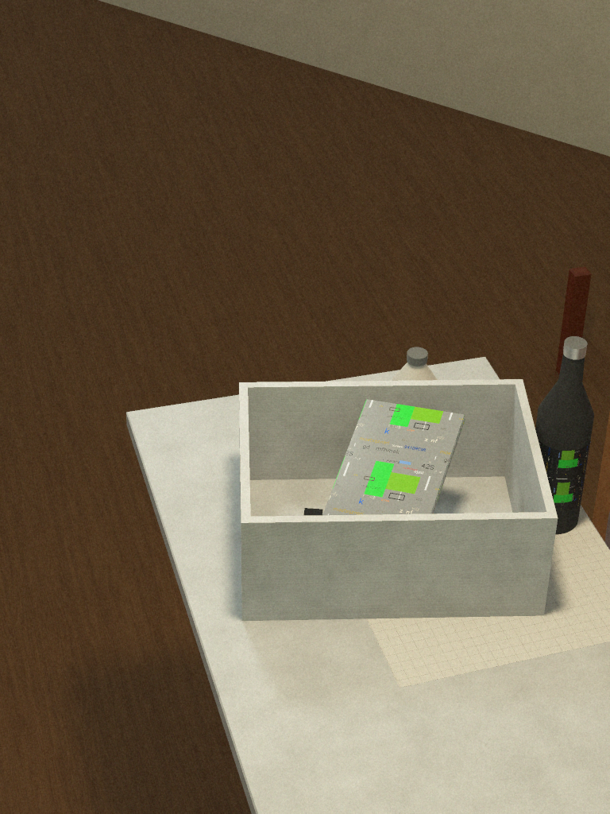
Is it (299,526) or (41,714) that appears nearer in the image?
(299,526)

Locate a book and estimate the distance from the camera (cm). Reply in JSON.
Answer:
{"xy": [395, 461], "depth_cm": 219.0}

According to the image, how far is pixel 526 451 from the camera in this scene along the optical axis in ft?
7.23

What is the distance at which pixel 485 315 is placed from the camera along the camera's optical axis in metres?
4.42

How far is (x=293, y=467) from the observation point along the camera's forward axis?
2357mm

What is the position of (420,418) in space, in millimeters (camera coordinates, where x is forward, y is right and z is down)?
(2223, 158, 16)

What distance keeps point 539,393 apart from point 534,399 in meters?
0.03

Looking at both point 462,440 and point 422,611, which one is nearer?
point 422,611

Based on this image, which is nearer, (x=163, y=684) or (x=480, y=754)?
(x=480, y=754)

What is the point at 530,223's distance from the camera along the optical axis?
4.81 meters

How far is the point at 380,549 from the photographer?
2074 millimetres

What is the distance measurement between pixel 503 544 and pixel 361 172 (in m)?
3.11

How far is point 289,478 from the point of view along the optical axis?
2.37m

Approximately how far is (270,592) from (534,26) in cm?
337.9

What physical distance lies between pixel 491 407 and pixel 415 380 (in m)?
0.12

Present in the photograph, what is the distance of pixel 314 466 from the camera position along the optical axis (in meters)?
2.36

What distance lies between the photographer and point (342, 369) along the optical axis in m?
4.20

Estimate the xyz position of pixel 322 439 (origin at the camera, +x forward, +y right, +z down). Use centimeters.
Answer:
(232.9, 2.4, 4.6)
